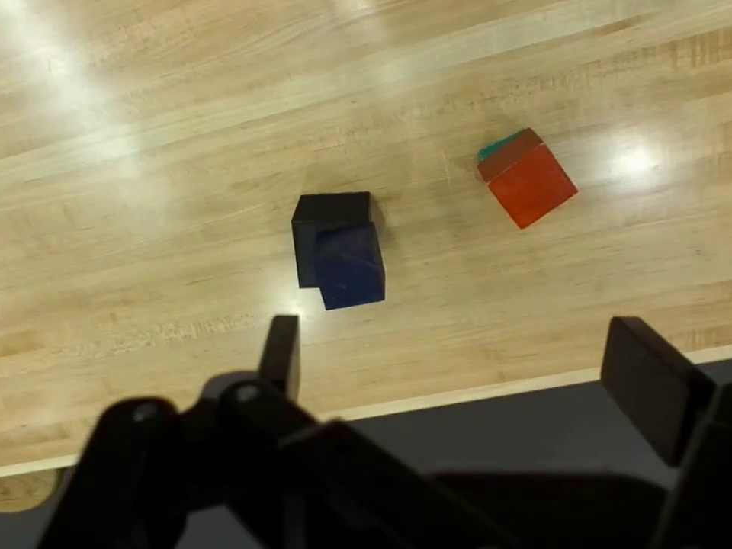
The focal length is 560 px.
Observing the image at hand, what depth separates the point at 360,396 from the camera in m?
0.632

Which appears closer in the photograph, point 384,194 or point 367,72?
point 367,72

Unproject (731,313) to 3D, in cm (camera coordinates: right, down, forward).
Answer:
(37.0, 3.9, 57.6)

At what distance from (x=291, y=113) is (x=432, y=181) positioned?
0.465 ft

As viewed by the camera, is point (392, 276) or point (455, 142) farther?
point (392, 276)

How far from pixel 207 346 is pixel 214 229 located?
14.0 cm

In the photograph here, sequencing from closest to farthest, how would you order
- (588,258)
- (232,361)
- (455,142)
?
(455,142) < (588,258) < (232,361)

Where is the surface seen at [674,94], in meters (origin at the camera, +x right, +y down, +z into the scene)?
(0.262, -0.153, 0.482)

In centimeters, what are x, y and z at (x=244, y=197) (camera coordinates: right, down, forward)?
(-11.6, -7.4, 53.2)

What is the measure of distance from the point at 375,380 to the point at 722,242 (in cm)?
36.9

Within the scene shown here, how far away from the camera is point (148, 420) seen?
0.100 meters

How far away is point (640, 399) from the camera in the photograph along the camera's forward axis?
0.470ft

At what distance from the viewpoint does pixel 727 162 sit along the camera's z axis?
0.507 m

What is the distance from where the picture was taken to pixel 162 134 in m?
0.507

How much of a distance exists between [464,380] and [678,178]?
288 mm

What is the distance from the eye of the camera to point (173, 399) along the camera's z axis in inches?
25.38

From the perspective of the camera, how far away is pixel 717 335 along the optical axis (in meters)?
0.588

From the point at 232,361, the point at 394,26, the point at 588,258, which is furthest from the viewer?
the point at 232,361

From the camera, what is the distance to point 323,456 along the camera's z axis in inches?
3.46

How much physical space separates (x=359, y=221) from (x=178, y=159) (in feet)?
0.614

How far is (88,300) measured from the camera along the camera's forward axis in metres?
0.590

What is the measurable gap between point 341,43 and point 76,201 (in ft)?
0.978

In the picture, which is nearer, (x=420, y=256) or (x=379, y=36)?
(x=379, y=36)
